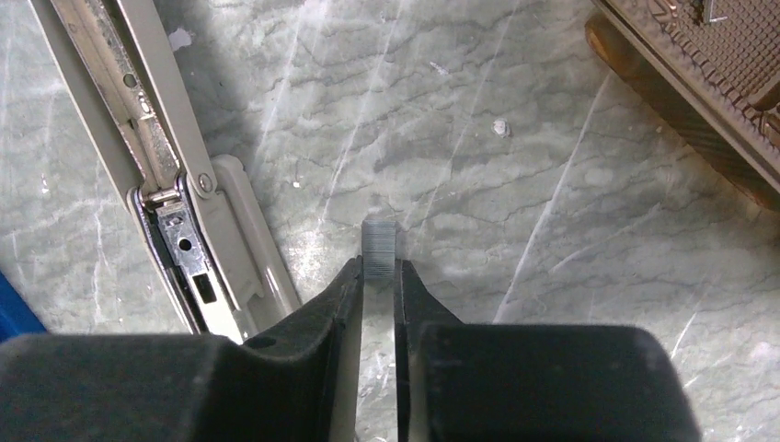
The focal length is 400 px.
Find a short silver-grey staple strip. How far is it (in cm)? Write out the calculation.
Pixel: (379, 243)
Endpoints: (378, 220), (378, 278)
Size in the image = 278 - 220 = 58 px
Real size ≈ 2.3 cm
Depth = focal length × real size / size in the image = 400 × 2.3 / 58 = 15.9 cm
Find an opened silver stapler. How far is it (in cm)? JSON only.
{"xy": [170, 193], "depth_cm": 11.9}
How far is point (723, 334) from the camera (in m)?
0.162
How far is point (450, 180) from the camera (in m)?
0.144
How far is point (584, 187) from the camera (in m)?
0.145
